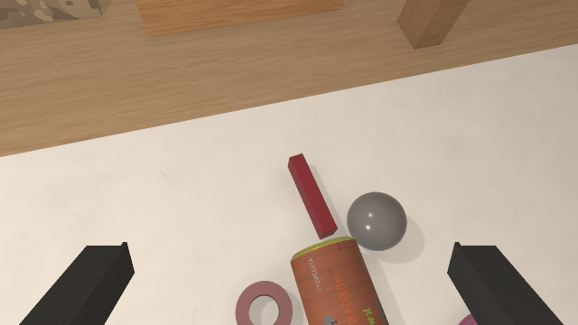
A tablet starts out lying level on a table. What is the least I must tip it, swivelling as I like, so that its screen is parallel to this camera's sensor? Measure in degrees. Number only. 27
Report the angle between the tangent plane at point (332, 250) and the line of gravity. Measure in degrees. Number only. 89
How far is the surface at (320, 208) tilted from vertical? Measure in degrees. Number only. 90
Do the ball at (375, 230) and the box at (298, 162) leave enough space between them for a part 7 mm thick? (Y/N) Y
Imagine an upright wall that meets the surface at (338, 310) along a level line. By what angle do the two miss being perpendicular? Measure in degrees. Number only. 21
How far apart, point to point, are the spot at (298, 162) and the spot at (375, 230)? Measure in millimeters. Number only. 124
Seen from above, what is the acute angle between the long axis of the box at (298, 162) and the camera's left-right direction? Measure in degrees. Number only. 68
